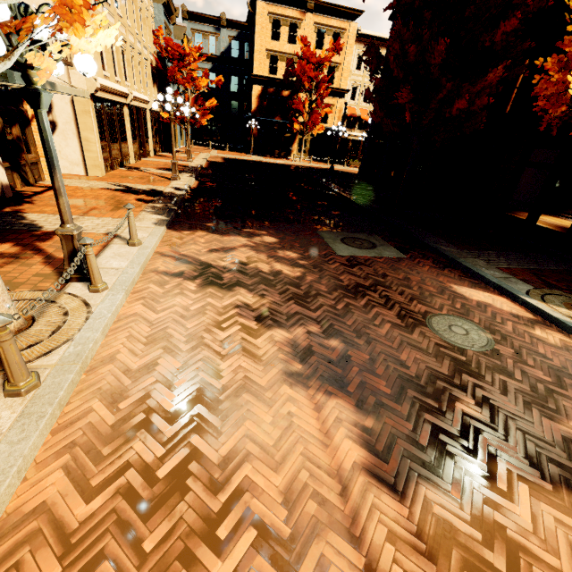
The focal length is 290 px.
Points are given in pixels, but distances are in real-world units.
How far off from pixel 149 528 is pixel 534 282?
8.78 m

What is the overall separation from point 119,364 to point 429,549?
3.46m

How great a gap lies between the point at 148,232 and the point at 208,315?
12.3 ft

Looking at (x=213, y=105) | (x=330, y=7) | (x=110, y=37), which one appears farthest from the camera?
(x=330, y=7)

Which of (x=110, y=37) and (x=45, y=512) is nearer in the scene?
(x=45, y=512)

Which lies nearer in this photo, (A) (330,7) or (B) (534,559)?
(B) (534,559)

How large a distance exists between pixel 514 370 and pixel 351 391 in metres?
2.60

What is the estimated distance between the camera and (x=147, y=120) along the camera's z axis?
20.0m

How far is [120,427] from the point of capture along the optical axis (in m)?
2.71

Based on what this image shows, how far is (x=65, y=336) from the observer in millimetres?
3490

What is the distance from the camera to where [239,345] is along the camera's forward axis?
3.93 m

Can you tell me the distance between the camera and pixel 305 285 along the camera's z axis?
574cm

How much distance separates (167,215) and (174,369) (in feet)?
20.3

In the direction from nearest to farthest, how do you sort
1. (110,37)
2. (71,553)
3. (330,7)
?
(71,553) < (110,37) < (330,7)

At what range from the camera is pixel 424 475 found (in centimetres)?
263

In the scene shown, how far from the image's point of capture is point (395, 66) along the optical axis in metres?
9.32

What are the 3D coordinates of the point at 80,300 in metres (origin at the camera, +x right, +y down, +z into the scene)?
(-2.99, 0.22, 4.18)

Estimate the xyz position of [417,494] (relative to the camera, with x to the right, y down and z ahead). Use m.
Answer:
(1.14, 1.81, 2.48)

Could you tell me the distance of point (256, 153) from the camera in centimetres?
3528

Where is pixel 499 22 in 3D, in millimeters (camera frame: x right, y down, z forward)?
(6277, -7751, 8422)

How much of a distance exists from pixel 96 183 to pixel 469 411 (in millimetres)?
13444

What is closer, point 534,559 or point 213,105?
point 534,559

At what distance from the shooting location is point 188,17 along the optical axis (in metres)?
36.8
